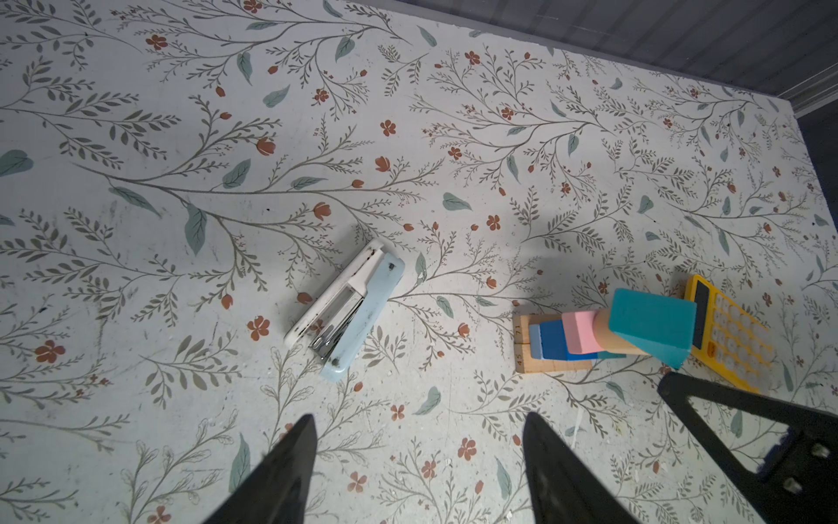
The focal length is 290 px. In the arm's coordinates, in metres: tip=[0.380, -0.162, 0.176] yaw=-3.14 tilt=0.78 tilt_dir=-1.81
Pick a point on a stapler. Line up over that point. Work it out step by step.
Stapler: at (333, 328)
Spot straight below the gripper: (369, 385)
Gap right in the picture: about -0.032 m
Gap up in the picture: about 0.040 m
Picture right, in the arm's axes = (cos(yaw), sin(yaw)) = (cos(-3.14), sin(-3.14)) = (-1.000, -0.002)
Picture up, in the arm's axes = (-sin(yaw), cos(yaw)) = (0.002, -1.000)
Move = gap right * picture right + gap up * picture up = -0.032 * (-1.000, -0.002) + 0.040 * (0.002, -1.000) = (0.032, -0.040) m
Goal = tip + move = (0.380, -0.162) + (0.032, -0.040) = (0.412, -0.202) m
Length of the move = sqrt(0.032^2 + (-0.040)^2) = 0.051 m
Lined up before moving (within 0.02 m)? 0.051 >= 0.02, so no
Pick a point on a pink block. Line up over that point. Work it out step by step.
Pink block: at (577, 321)
Spot straight below the gripper: (369, 385)
Gap right in the picture: about 0.147 m
Gap up in the picture: about 0.045 m
Picture right, in the arm's axes = (cos(yaw), sin(yaw)) = (cos(-3.14), sin(-3.14)) = (-1.000, -0.002)
Picture up, in the arm's axes = (-sin(yaw), cos(yaw)) = (0.002, -1.000)
Move = gap right * picture right + gap up * picture up = 0.147 * (-1.000, -0.002) + 0.045 * (0.002, -1.000) = (-0.147, -0.045) m
Goal = tip + move = (0.380, -0.162) + (-0.147, -0.045) = (0.233, -0.207) m
Length of the move = sqrt((-0.147)^2 + (-0.045)^2) = 0.154 m
Lined up before moving (within 0.02 m)? 0.154 >= 0.02, so no
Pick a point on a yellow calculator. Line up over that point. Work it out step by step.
Yellow calculator: at (731, 343)
Spot straight below the gripper: (369, 385)
Gap right in the picture: about 0.408 m
Gap up in the picture: about 0.034 m
Picture right, in the arm's axes = (cos(yaw), sin(yaw)) = (cos(-3.14), sin(-3.14)) = (-1.000, -0.002)
Picture up, in the arm's axes = (-sin(yaw), cos(yaw)) = (0.002, -1.000)
Move = gap right * picture right + gap up * picture up = 0.408 * (-1.000, -0.002) + 0.034 * (0.002, -1.000) = (-0.408, -0.035) m
Goal = tip + move = (0.380, -0.162) + (-0.408, -0.035) = (-0.028, -0.197) m
Length of the move = sqrt((-0.408)^2 + (-0.035)^2) = 0.409 m
Lined up before moving (within 0.02 m)? 0.409 >= 0.02, so no
